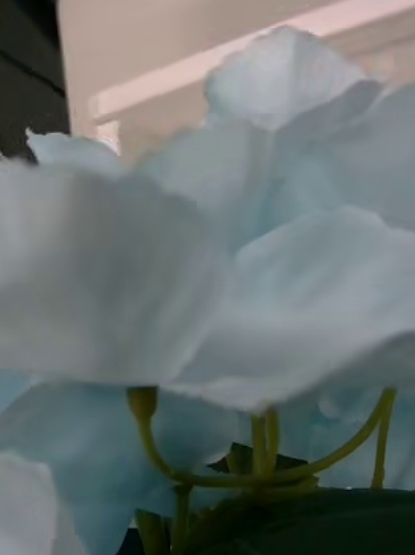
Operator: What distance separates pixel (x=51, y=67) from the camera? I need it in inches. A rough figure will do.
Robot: 57in
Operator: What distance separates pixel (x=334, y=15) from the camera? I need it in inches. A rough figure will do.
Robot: 9in
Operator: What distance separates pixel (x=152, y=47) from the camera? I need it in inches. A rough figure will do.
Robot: 17in
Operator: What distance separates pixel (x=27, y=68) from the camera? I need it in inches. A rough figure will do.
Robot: 58in
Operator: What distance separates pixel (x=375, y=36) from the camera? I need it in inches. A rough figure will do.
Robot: 10in
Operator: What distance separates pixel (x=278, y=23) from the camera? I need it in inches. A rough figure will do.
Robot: 15in
